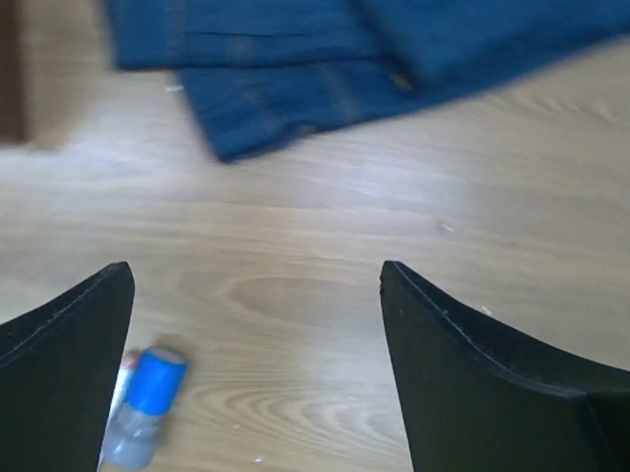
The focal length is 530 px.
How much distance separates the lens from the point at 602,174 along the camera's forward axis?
340 millimetres

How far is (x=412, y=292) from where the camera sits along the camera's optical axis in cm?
12.2

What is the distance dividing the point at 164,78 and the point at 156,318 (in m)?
0.15

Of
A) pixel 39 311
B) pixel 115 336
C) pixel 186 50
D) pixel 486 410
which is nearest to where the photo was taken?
pixel 486 410

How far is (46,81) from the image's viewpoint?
31.0 cm

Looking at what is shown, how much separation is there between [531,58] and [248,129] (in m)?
0.17

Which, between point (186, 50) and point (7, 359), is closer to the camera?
point (7, 359)

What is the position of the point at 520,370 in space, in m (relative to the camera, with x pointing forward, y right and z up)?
(0.079, 0.029, -0.019)

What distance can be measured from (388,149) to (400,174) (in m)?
0.02

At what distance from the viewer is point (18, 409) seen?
0.08 m

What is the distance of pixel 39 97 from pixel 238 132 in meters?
0.13

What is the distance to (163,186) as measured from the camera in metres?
0.32

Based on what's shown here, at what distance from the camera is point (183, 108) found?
1.041ft

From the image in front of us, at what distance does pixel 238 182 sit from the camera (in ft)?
1.06

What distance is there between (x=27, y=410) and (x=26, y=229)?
26.4 cm

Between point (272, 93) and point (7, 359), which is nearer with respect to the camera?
point (7, 359)

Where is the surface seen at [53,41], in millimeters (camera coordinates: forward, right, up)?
(308, -162, 121)

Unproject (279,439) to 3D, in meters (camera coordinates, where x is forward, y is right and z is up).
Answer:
(0.334, -0.023, -0.126)

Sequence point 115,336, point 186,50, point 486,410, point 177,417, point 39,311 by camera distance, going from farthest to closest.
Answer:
point 177,417 > point 186,50 > point 115,336 > point 39,311 > point 486,410

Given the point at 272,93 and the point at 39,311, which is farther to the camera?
the point at 272,93

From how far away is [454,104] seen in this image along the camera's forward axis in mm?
330

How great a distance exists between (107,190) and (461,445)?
279 mm

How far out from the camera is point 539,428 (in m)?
0.07
